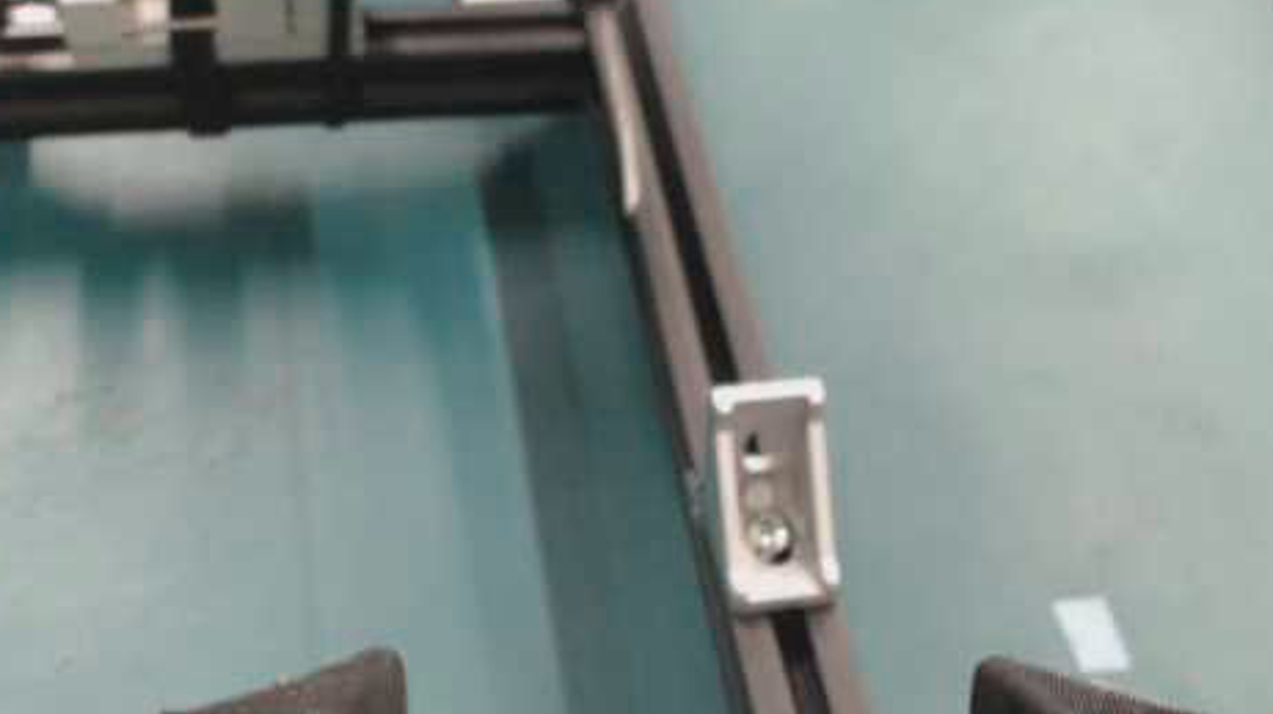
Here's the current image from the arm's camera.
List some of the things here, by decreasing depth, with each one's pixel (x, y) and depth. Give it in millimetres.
- white paper piece: [1089, 627], 346 mm
- silver metal corner bracket: [770, 494], 304 mm

